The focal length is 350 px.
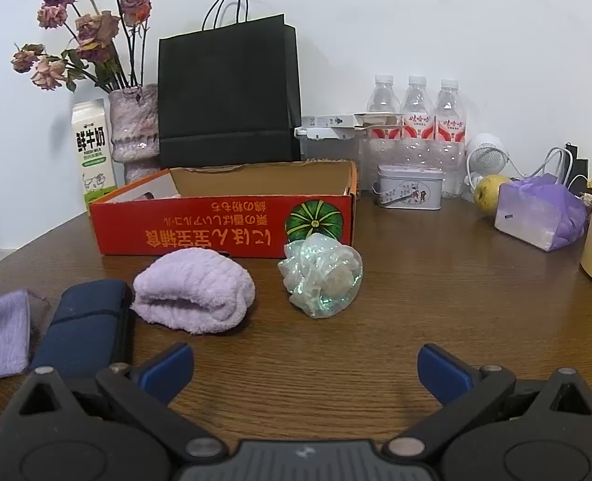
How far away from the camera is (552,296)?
0.265m

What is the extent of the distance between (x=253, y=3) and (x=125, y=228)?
20.46 inches

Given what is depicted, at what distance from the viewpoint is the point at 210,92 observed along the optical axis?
1.814ft

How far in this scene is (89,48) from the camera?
0.452m

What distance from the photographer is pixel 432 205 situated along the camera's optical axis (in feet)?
1.732

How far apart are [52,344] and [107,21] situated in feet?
1.787

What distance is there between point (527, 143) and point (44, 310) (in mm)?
833

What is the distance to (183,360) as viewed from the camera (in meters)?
0.117

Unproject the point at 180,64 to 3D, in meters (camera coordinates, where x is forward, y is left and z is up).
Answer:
(0.545, 0.211, 0.322)

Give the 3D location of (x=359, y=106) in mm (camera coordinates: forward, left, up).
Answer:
(622, -121, 260)

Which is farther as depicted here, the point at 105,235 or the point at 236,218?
the point at 105,235

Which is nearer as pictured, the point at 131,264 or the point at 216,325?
the point at 216,325

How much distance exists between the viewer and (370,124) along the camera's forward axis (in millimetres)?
494

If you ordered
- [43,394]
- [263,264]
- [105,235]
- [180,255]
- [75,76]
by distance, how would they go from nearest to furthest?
[43,394] → [180,255] → [263,264] → [105,235] → [75,76]

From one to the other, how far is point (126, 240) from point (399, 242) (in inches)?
13.24

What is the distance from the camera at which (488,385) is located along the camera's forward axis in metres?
0.072

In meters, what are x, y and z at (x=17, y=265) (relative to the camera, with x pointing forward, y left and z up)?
(0.401, 0.428, -0.029)

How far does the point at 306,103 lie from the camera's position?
63.9 centimetres

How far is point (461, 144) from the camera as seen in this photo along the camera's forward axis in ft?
1.835

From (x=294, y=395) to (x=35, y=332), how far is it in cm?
25.4

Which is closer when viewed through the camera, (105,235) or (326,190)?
(105,235)

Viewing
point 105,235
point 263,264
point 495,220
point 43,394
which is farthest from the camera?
point 495,220

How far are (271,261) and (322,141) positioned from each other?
28.3cm
